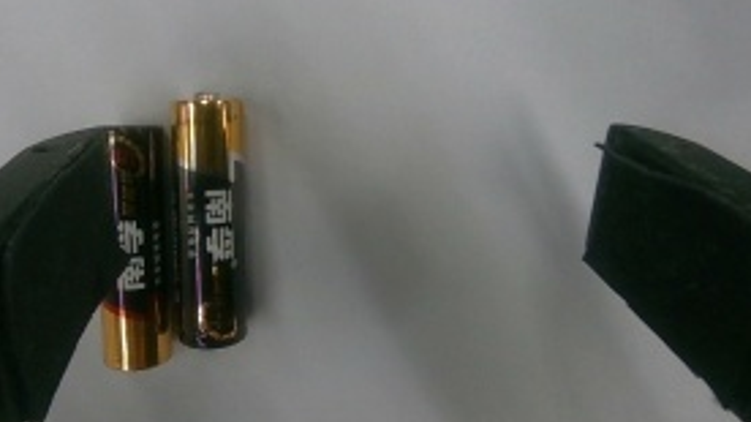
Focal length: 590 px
(1) Give your best guess for how wide the black-and-copper cylindrical battery near x=208, y=115 is.
Solution: I'd put it at 13mm.
(2) How long is it, the black-and-copper cylindrical battery near x=208, y=115?
Solution: Roughly 50mm.
